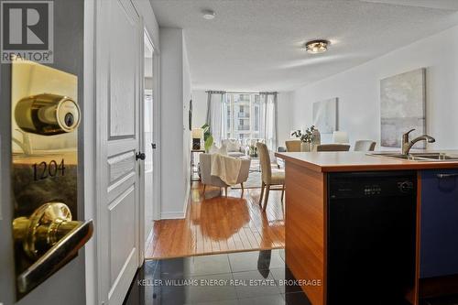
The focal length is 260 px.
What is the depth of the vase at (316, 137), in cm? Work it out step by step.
Opposite edges: (317, 128), (316, 145)
True span ≈ 31.5 cm
Apparent span = √((317 - 316)² + (145 - 128)²) = 17 px
Distance = focal length × true span / apparent span = 260 × 31.5 / 17 = 481.8 cm
